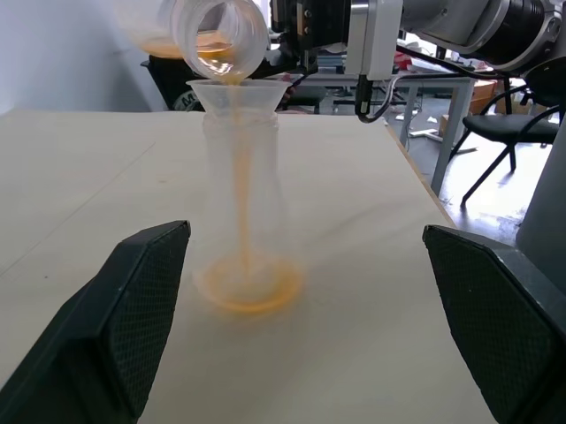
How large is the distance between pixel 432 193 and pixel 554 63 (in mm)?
175

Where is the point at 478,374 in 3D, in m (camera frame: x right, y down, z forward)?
(0.042, 0.035, 0.074)

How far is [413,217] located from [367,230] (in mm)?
60

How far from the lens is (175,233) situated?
8.9 cm

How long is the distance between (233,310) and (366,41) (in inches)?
7.88

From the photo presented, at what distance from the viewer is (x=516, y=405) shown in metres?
0.06

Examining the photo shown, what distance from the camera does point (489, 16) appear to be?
0.27 meters

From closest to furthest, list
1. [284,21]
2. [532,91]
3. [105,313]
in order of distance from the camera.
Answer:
[105,313], [284,21], [532,91]

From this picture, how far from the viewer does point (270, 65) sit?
24.9 cm

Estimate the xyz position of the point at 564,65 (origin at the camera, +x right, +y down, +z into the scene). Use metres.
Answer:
(0.241, -0.125, 0.294)

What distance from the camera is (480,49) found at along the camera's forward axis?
29.5cm

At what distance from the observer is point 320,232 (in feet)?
1.15

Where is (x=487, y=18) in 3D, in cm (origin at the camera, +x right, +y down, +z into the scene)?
(16.3, -15.3, 27.3)

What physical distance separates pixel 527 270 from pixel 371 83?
0.610 feet

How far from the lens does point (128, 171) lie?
0.50 metres

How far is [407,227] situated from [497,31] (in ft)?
0.61

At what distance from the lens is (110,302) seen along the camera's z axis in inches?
2.34

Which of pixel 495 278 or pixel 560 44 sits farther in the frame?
pixel 560 44

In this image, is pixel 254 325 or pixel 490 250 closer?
pixel 490 250

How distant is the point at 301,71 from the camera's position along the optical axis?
25.7 cm

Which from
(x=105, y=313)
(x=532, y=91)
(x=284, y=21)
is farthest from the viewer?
(x=532, y=91)

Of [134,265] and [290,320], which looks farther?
[290,320]
